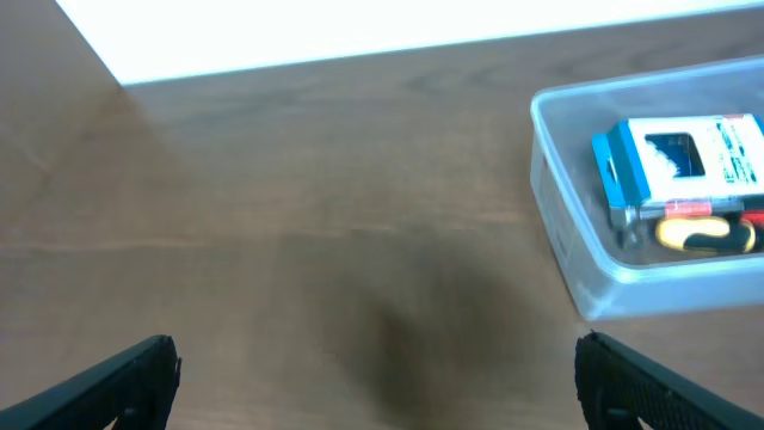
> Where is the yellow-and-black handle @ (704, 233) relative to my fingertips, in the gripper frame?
The gripper should go 0.259 meters right, 0.077 meters down and 0.202 meters forward.
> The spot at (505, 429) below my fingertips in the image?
Yes.
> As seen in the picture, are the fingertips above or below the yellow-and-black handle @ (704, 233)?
In the picture, the fingertips are below the yellow-and-black handle @ (704, 233).
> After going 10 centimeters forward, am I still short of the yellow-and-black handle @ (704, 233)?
Yes.
